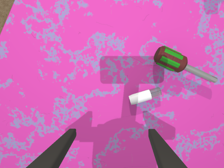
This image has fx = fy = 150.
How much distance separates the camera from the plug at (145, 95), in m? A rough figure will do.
0.20 m.
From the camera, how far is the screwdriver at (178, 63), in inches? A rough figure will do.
7 in.
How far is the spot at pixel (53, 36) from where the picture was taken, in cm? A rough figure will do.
21 cm.
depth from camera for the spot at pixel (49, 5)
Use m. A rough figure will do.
0.20 m.
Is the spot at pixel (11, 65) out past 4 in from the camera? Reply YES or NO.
YES.
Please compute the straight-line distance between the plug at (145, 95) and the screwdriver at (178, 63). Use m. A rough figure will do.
0.06 m.
